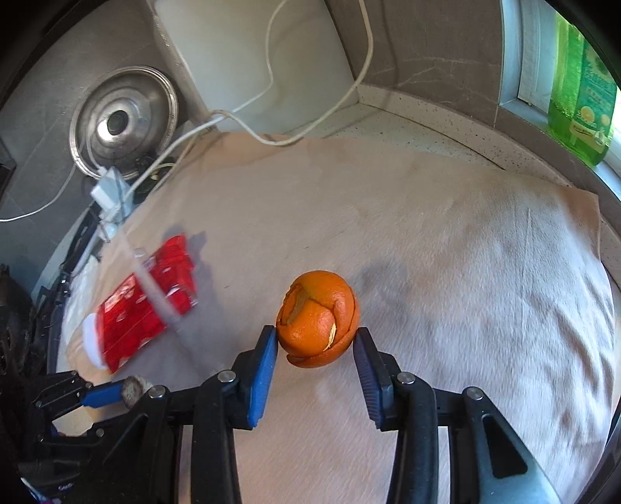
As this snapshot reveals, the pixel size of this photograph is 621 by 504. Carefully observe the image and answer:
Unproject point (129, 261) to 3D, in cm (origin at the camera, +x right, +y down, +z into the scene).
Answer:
(-26.8, -1.1, 27.5)

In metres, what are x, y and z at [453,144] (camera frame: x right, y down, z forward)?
(0.209, -0.184, 0.275)

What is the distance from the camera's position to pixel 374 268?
18.6 centimetres

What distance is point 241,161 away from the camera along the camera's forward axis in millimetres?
318

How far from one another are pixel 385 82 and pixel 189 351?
489mm

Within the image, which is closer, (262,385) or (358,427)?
(262,385)

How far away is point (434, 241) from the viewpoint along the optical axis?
0.183 metres

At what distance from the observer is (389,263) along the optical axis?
184 mm

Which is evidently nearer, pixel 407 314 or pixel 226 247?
pixel 407 314

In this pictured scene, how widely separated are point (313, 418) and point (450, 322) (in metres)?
0.110

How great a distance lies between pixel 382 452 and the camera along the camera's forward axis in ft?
0.351

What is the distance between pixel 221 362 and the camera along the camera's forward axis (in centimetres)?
17.2

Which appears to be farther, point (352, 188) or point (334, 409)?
point (352, 188)

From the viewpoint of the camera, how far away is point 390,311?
161 mm

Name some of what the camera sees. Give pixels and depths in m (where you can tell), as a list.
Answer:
- steel pot lid (124, 122)
- orange peel ball (318, 318): 0.110 m

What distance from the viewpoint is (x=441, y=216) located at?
7.68 inches

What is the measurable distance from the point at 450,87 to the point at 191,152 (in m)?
0.449

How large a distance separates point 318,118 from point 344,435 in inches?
18.01
